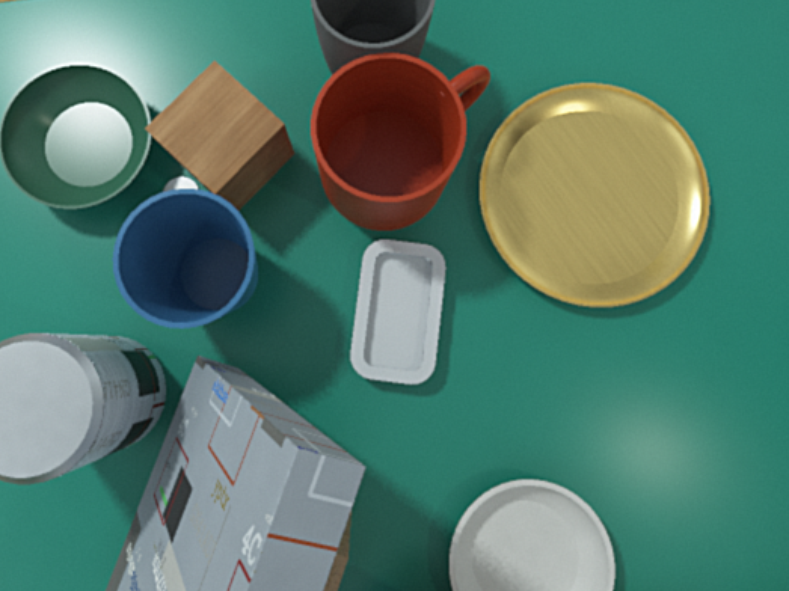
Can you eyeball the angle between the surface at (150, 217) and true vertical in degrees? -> 8
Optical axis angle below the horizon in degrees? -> 85
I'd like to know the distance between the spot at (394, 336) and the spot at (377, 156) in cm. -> 12.6
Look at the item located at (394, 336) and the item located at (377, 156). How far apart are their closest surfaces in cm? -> 0.9
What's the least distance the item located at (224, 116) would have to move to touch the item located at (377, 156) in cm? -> 2.0
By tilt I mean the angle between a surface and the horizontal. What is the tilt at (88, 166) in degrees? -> 0
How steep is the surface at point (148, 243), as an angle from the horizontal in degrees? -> 82
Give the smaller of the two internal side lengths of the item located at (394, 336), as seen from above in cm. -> 3.9
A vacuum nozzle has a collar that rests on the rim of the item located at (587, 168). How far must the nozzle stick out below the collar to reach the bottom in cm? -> 1.0
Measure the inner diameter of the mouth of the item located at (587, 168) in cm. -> 15.3
